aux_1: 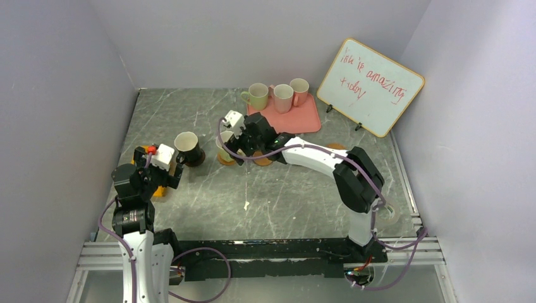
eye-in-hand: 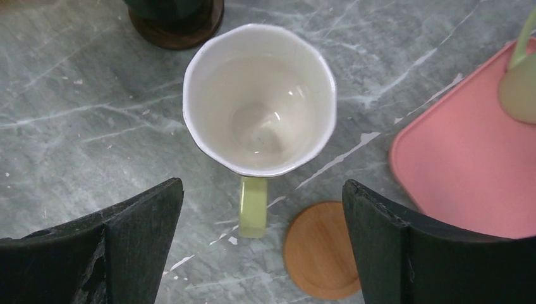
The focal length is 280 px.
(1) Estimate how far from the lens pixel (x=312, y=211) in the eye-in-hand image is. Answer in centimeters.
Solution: 26cm
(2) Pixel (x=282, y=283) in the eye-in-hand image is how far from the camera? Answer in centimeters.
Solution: 25cm
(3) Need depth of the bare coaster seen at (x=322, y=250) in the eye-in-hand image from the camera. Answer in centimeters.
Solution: 25cm
